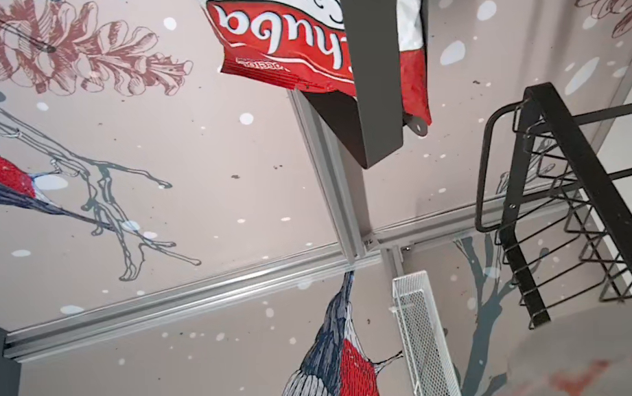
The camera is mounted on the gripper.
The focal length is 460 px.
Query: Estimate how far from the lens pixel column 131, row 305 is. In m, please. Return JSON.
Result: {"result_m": 0.843}
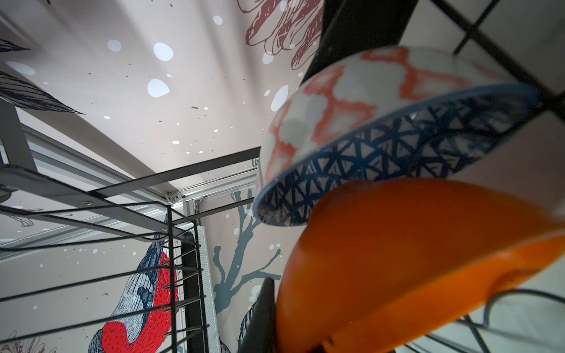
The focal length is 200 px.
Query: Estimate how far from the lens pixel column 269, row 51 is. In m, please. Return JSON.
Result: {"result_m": 0.294}
